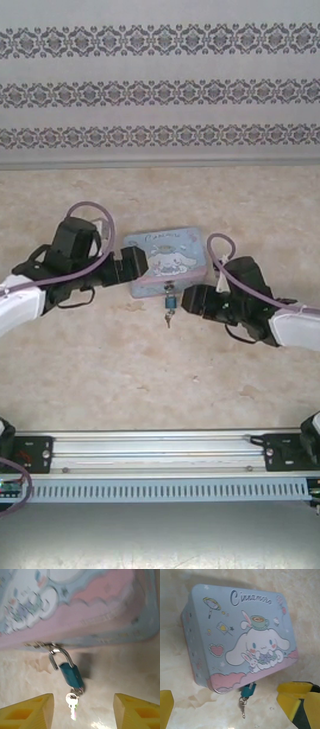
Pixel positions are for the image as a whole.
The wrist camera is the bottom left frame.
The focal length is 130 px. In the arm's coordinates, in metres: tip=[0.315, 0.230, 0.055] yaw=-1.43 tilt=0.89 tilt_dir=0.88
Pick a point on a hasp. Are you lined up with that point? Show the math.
Hasp: at (39, 644)
Where the gripper would land if lowered straight down: (113, 692)
Offset right in the image ≈ -0.033 m
Offset up in the image ≈ 0.042 m
Image right, in the arm's axes = (cos(yaw), sin(yaw)) = (cos(-1.43), sin(-1.43)) = (0.140, -0.990)
Image up, in the arm's axes = (-sin(yaw), cos(yaw)) = (0.990, 0.140)
Move = offset right × image right + offset up × image up = -0.033 × (0.140, -0.990) + 0.042 × (0.990, 0.140) = (0.037, 0.039) m
Target = tip + move = (0.315, 0.230) + (0.037, 0.039) = (0.352, 0.269) m
Distance to move = √(0.037² + 0.039²) = 0.054 m
Lined up (within 0.02 m)? 0.054 ≥ 0.02, so no
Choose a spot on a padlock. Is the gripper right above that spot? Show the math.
Padlock: at (72, 675)
Where the gripper would land if lowered straight down: (113, 692)
Offset right in the image ≈ -0.032 m
Offset up in the image ≈ 0.017 m
Image right, in the arm's axes = (cos(yaw), sin(yaw)) = (cos(-1.43), sin(-1.43)) = (0.140, -0.990)
Image up, in the arm's axes = (-sin(yaw), cos(yaw)) = (0.990, 0.140)
Move = offset right × image right + offset up × image up = -0.032 × (0.140, -0.990) + 0.017 × (0.990, 0.140) = (0.012, 0.034) m
Target = tip + move = (0.315, 0.230) + (0.012, 0.034) = (0.327, 0.264) m
Distance to move = √(0.012² + 0.034²) = 0.036 m
Lined up (within 0.02 m)? 0.036 ≥ 0.02, so no
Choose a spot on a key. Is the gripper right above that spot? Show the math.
Key: at (73, 705)
Where the gripper would land if lowered straight down: (113, 692)
Offset right in the image ≈ -0.053 m
Offset up in the image ≈ -0.020 m
Image right, in the arm's axes = (cos(yaw), sin(yaw)) = (cos(-1.43), sin(-1.43)) = (0.140, -0.990)
Image up, in the arm's axes = (-sin(yaw), cos(yaw)) = (0.990, 0.140)
Move = offset right × image right + offset up × image up = -0.053 × (0.140, -0.990) + (-0.020) × (0.990, 0.140) = (-0.027, 0.050) m
Target = tip + move = (0.315, 0.230) + (-0.027, 0.050) = (0.288, 0.280) m
Distance to move = √((-0.027)² + 0.050²) = 0.057 m
Lined up (within 0.02 m)? 0.057 ≥ 0.02, so no
